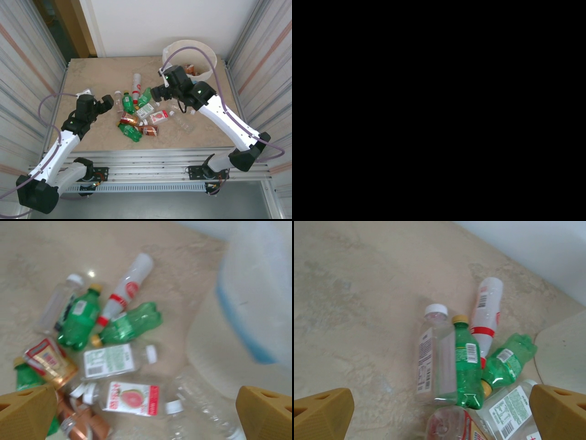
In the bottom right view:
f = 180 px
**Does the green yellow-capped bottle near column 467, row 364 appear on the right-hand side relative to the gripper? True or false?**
true

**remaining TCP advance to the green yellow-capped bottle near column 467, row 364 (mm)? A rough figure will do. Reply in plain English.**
151mm in the pointing direction.

